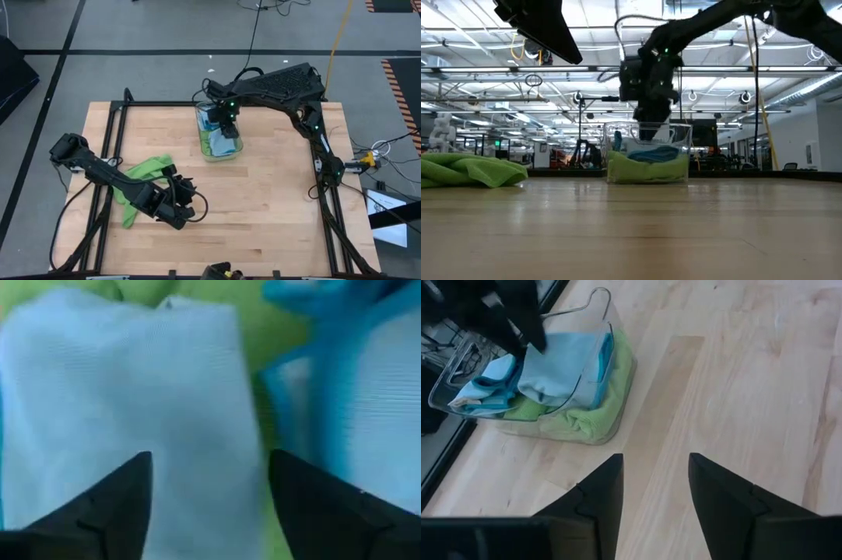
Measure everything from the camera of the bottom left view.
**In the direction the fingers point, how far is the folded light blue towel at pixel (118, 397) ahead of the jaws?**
1.0 cm.

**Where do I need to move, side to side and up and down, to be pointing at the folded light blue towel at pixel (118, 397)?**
Left: 3.1 cm and up: 2.0 cm.

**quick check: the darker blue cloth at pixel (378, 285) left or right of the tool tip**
Right.

